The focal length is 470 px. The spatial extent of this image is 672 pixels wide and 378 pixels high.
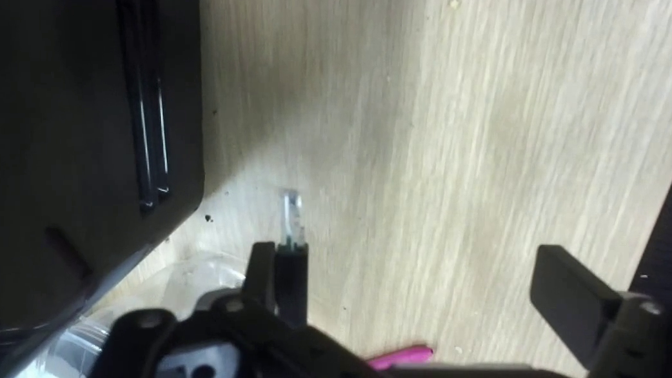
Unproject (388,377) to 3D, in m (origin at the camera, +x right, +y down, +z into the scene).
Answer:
(0.009, 0.034, 0.084)

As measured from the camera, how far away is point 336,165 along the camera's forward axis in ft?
0.83

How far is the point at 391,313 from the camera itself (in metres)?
0.29

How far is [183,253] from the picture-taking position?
0.32 meters

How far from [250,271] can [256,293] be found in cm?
1.1

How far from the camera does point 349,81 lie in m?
0.23

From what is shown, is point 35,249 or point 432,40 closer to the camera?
point 35,249

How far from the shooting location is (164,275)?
33.4 cm

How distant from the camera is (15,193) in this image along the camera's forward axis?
156mm

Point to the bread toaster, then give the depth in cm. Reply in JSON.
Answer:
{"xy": [54, 122], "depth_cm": 16.6}

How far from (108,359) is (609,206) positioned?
0.21 metres

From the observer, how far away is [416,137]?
232 mm

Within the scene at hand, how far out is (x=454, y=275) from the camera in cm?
26.1

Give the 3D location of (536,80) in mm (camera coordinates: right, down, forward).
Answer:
(85, -46, 205)

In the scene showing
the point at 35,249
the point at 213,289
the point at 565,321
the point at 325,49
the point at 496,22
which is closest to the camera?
the point at 565,321

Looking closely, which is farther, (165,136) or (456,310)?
(456,310)

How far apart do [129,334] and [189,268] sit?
234 mm

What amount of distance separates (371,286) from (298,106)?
115 mm
